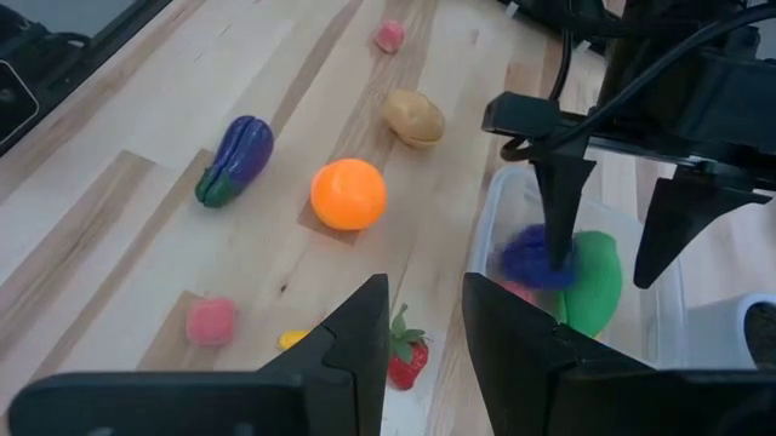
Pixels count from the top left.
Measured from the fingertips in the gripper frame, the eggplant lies 11 cm left, 0 cm up and 17 cm forward.
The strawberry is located 15 cm from the end effector's fingertips.
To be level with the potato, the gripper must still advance 25 cm.
